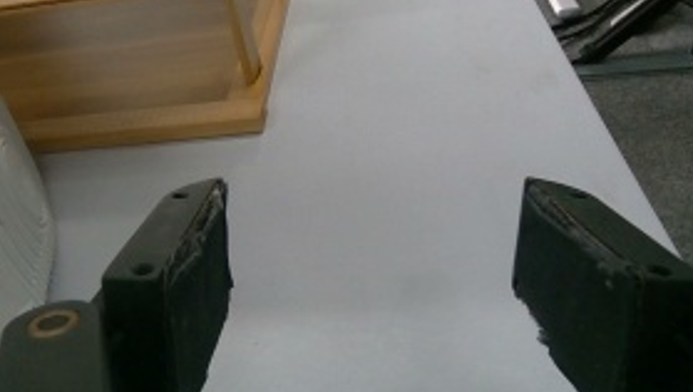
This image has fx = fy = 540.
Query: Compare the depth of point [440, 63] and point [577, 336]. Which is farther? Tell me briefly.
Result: Point [440, 63], by depth.
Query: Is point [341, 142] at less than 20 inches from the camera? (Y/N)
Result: Y
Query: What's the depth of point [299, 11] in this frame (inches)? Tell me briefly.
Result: 15.2 inches from the camera.
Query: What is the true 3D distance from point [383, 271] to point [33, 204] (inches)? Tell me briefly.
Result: I get 6.2 inches.
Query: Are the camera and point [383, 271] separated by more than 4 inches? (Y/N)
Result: Y
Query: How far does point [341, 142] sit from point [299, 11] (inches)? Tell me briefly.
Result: ~6.2 inches
